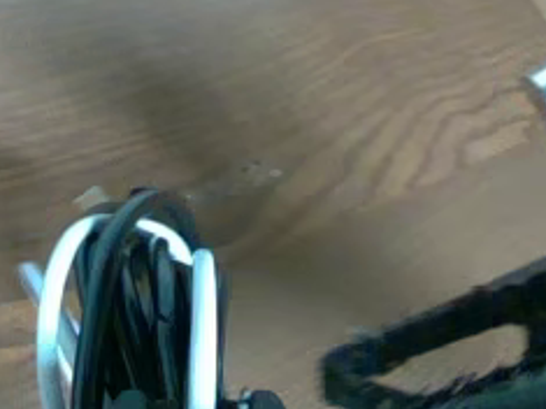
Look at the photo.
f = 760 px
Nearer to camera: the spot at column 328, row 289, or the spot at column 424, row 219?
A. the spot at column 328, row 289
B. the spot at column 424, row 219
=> A. the spot at column 328, row 289
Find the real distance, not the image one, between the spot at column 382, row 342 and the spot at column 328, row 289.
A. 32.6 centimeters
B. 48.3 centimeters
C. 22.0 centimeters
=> C. 22.0 centimeters
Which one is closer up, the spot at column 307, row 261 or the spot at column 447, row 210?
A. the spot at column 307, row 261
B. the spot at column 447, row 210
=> A. the spot at column 307, row 261
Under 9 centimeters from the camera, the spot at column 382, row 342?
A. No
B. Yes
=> A. No
